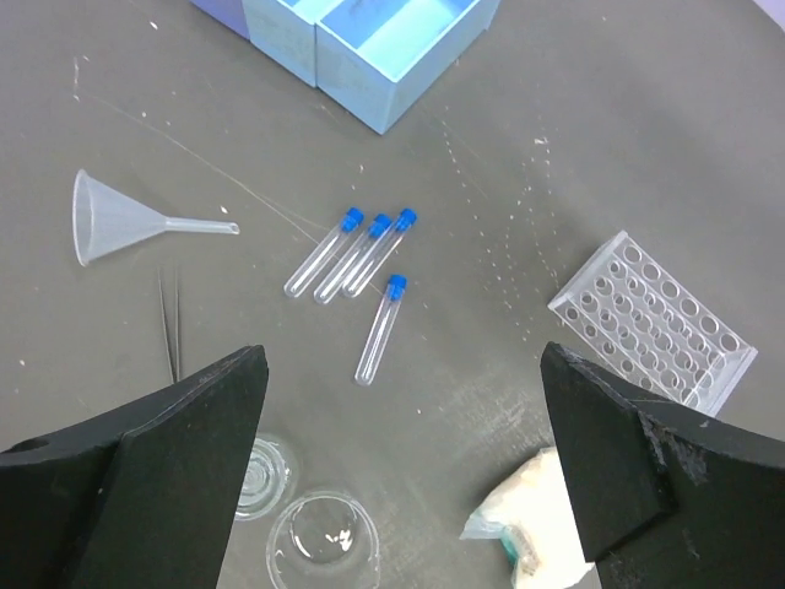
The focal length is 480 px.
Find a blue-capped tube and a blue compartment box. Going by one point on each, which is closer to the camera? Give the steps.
Blue-capped tube: pixel (336, 238), depth: about 37.0 cm
Blue compartment box: pixel (383, 49), depth: about 42.3 cm
Depths: 37.0 < 42.3
Answer: blue-capped tube
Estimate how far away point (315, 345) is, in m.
0.35
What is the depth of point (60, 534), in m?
0.06
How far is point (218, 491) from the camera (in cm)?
11.3
